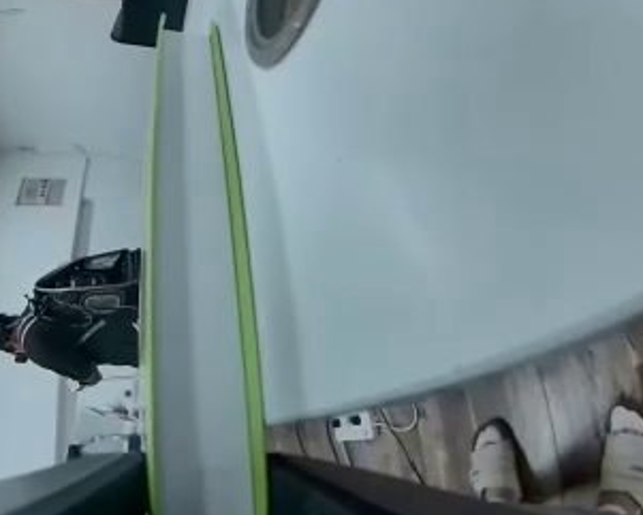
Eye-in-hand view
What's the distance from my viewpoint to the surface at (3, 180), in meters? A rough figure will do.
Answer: Estimated at 2.58 meters.
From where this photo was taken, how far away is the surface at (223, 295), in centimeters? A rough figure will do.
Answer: It's about 11 centimeters away.
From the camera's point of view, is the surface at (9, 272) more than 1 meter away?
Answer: Yep
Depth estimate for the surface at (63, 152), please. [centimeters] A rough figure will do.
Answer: It's 318 centimeters away.
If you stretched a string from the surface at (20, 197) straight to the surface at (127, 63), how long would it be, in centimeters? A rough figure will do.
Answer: My estimate is 199 centimeters.
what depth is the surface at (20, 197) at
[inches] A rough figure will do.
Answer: I'd say 103 inches.
